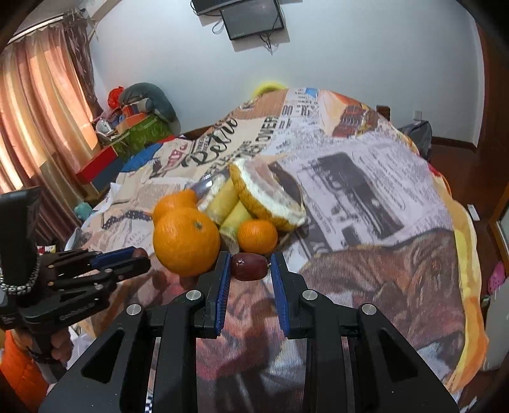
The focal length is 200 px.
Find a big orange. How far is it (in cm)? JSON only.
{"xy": [186, 240], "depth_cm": 15.8}
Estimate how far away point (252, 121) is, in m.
0.552
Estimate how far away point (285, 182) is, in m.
0.258
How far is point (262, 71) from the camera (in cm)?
119.2
